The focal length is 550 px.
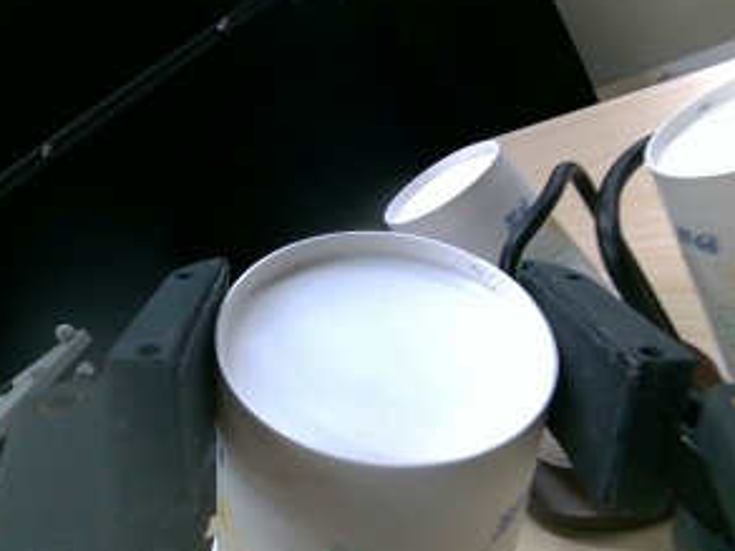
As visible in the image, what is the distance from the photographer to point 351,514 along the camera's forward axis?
7.0 cm

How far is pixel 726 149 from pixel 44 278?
3.841 feet

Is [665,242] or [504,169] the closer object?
[504,169]

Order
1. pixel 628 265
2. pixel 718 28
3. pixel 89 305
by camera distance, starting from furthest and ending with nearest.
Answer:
pixel 718 28 → pixel 89 305 → pixel 628 265

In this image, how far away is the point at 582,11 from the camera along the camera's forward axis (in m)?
1.557

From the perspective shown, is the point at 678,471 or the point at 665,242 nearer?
the point at 678,471

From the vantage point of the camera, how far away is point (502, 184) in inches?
7.94

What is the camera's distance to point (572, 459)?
0.086 metres

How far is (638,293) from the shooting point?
157 millimetres

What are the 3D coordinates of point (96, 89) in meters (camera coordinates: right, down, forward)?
(-0.574, -0.396, 1.107)

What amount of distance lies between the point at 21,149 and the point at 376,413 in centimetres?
120.0

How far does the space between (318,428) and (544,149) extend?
544 millimetres

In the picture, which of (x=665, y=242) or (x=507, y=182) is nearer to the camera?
(x=507, y=182)

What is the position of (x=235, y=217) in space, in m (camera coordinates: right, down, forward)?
(-0.312, -0.136, 1.263)

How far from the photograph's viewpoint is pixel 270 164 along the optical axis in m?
1.316

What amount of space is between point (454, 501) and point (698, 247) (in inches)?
4.57

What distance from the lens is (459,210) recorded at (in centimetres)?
19.7

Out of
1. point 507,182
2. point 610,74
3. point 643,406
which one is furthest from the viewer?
point 610,74

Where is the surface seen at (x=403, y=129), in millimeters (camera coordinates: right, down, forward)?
(99, -409, 1534)

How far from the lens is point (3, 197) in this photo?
100.4cm

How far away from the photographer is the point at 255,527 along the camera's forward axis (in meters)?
0.080

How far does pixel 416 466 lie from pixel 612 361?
1.20 inches
